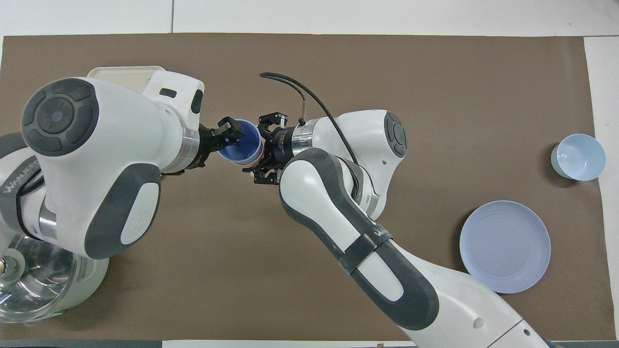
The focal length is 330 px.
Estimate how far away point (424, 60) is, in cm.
89.0
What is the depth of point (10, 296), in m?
0.720
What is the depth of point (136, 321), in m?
0.809
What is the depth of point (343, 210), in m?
0.388
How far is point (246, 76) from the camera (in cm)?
88.6
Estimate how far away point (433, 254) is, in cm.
83.8
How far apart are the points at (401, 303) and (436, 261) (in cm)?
54.9
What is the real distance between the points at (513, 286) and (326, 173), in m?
0.683
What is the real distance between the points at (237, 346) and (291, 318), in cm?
15.0
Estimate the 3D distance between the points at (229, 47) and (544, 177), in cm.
89.2
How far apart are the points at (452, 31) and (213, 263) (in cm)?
88.8
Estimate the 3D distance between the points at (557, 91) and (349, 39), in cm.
57.3
